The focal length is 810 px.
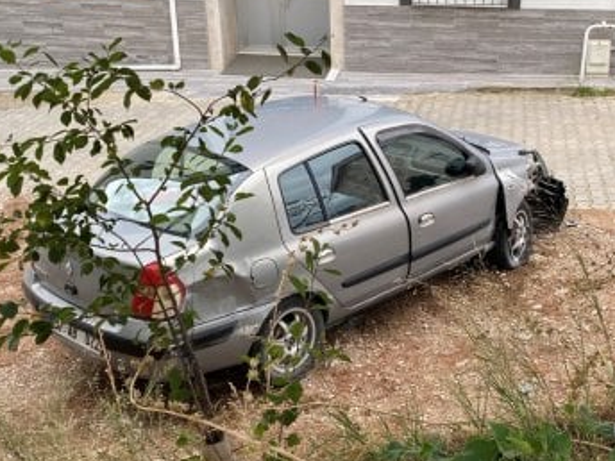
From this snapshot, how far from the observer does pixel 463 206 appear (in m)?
5.51

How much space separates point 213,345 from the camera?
439 centimetres

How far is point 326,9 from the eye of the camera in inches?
565

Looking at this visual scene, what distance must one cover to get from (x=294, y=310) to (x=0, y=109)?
865 cm

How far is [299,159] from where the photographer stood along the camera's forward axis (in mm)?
4751

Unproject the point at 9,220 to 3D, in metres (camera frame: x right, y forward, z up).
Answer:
(-0.89, 2.53, 0.03)

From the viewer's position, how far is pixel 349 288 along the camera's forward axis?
497 centimetres

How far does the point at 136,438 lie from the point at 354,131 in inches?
101

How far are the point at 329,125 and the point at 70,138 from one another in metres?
2.88

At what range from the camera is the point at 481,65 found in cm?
1259

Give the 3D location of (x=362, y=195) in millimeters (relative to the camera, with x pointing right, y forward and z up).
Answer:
(341, 5025, 217)

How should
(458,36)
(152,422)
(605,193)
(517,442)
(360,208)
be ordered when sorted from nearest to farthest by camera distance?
(517,442)
(152,422)
(360,208)
(605,193)
(458,36)

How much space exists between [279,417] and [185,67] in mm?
11432

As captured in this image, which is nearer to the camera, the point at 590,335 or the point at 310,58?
the point at 310,58

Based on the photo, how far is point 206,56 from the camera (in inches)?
517

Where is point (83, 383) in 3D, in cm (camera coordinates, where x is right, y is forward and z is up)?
(-134, 504, -91)

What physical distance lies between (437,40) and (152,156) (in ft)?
27.8

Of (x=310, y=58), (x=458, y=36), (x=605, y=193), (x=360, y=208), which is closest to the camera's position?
(x=310, y=58)

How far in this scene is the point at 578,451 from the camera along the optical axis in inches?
103

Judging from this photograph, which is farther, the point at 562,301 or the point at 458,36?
the point at 458,36

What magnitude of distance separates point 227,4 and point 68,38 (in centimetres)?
260

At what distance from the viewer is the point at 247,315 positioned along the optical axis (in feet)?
14.7

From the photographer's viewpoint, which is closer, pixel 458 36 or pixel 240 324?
pixel 240 324
